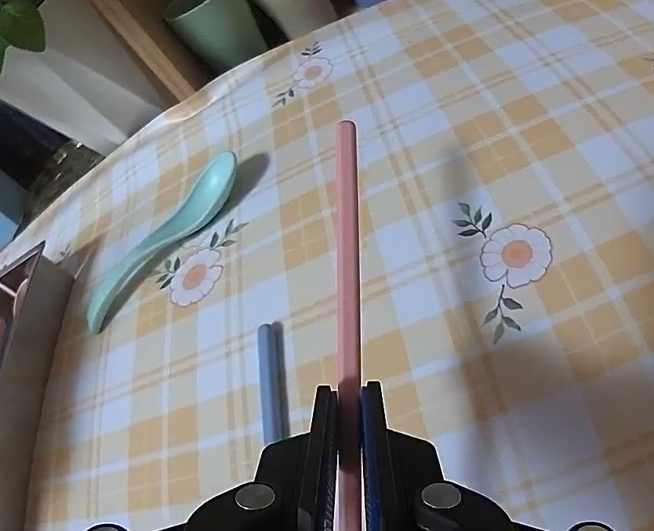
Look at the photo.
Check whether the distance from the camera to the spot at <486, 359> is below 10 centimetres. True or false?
false
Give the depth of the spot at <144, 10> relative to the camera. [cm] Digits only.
34.7
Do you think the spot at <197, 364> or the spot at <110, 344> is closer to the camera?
spot at <197, 364>
